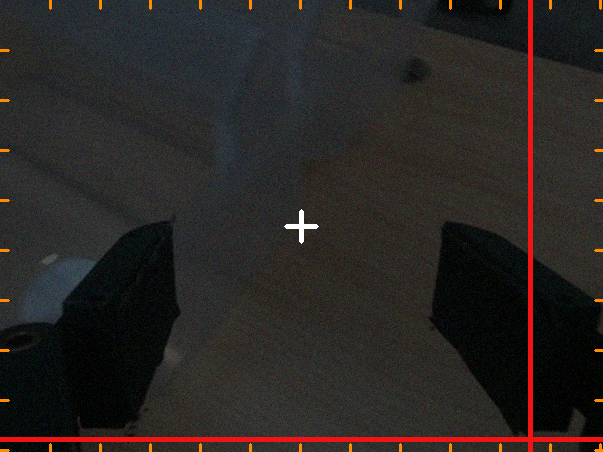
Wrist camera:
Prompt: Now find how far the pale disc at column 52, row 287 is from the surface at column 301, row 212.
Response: Approximately 159 mm

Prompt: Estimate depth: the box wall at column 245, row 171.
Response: Approximately 178 mm

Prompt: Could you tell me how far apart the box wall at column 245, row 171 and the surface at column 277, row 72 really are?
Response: Approximately 59 mm

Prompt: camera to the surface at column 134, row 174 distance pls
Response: Approximately 302 mm

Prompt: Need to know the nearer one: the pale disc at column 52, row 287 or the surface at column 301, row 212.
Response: The pale disc at column 52, row 287

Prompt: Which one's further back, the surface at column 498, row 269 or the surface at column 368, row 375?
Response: The surface at column 368, row 375

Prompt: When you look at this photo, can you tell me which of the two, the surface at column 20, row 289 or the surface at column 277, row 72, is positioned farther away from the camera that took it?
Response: The surface at column 20, row 289

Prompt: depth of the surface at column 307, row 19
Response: Approximately 207 mm

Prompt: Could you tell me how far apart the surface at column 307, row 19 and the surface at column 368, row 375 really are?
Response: Approximately 179 mm

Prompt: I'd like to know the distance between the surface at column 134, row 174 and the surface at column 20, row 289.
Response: Approximately 107 mm

